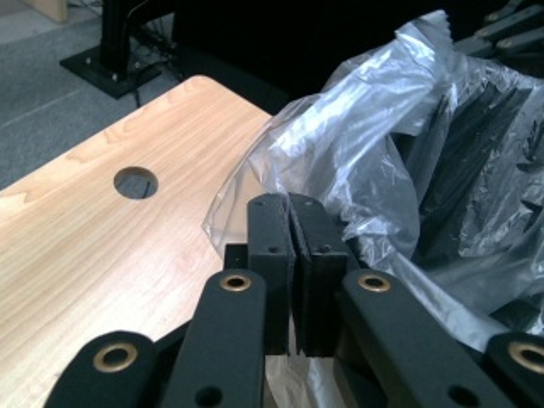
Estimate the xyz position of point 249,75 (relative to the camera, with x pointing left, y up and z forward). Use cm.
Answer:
(9.2, 50.5, 144.8)

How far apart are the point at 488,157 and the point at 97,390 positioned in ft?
0.77

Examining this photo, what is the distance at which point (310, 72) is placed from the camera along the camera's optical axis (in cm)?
131.3

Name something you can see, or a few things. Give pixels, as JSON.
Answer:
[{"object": "crinkled film", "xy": [366, 128]}]

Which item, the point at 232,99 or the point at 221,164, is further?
the point at 232,99

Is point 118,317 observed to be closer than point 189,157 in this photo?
Yes

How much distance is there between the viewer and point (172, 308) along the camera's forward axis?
339 millimetres

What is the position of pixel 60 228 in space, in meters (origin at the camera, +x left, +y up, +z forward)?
(0.207, -0.024, 0.347)

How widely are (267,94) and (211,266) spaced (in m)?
1.19

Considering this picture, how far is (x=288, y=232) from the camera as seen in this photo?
0.303 ft

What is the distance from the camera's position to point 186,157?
464 millimetres

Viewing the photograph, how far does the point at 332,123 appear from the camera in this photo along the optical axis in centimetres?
15.0

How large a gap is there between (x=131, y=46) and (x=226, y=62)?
49.1 centimetres

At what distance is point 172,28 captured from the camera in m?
1.48

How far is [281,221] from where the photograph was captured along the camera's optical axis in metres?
0.10

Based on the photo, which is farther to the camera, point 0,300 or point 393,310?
point 0,300

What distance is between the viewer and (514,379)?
0.177 feet
